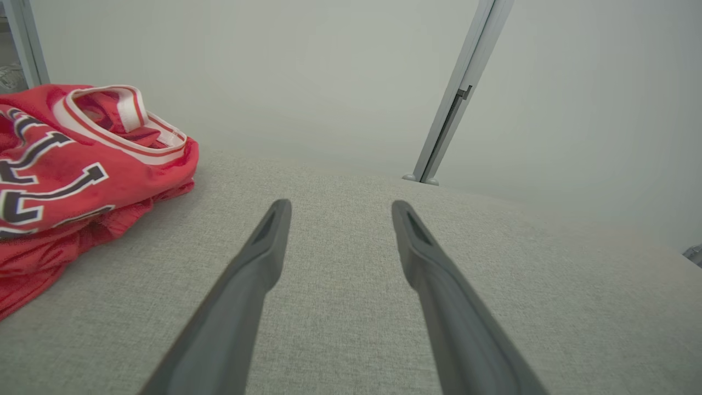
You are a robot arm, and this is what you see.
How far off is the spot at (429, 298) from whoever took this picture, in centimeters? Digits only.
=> 7.2
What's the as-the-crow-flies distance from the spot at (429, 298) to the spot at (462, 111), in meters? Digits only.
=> 0.702
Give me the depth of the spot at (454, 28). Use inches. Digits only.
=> 22.9
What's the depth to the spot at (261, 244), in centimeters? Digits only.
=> 8.2
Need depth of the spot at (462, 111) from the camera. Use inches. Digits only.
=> 26.8
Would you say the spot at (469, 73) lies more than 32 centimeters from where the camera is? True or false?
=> True
